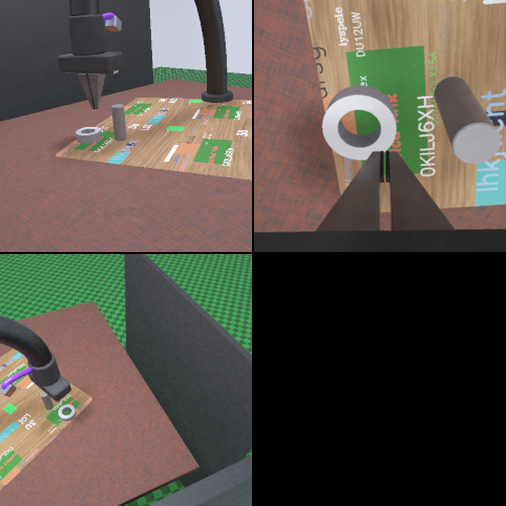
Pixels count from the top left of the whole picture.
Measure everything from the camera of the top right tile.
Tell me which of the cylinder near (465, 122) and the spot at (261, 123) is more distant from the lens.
the spot at (261, 123)
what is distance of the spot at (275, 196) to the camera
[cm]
28.9 centimetres
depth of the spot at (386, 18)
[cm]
21.4 centimetres
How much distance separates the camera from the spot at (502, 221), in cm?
30.0 centimetres
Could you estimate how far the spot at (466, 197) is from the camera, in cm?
28.7 centimetres
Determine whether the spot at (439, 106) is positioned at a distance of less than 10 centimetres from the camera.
no
